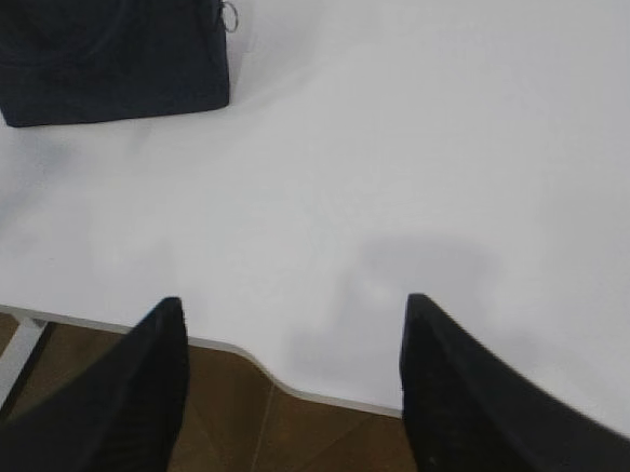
[INFO] L/R of the bag at [74, 52] w.r.t. gripper: left
